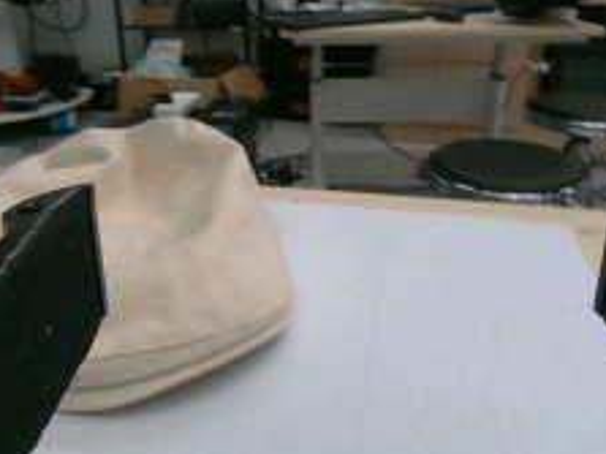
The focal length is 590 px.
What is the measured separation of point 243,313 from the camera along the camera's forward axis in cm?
27.0

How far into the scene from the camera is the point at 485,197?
3.667ft

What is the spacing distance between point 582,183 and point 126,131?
94.3 centimetres

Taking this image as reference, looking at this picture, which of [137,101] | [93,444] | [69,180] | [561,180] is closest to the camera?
[93,444]

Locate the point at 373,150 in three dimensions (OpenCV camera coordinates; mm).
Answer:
(312, -341, 2623)

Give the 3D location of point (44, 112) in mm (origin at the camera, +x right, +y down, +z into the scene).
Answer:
(-1238, -548, 2765)

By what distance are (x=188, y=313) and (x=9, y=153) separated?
264.7 cm

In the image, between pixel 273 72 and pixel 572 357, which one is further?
pixel 273 72

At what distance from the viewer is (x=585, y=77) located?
8.324ft

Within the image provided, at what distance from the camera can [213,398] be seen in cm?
26.3

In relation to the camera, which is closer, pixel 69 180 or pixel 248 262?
pixel 248 262

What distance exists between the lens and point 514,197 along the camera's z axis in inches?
43.11

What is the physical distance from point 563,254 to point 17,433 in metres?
0.371

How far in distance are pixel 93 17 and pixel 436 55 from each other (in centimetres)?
195.4

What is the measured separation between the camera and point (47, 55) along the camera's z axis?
10.223 feet

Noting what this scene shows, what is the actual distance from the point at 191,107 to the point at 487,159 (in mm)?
989

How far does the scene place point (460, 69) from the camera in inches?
100.65

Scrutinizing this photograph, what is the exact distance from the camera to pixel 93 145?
15.93 inches

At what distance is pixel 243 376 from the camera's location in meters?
0.277

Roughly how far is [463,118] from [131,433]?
193.3cm

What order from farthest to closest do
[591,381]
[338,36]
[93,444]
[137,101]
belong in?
[137,101]
[338,36]
[591,381]
[93,444]

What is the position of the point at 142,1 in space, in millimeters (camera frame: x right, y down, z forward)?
(-929, -1307, 3317)

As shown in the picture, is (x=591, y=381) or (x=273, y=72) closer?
(x=591, y=381)
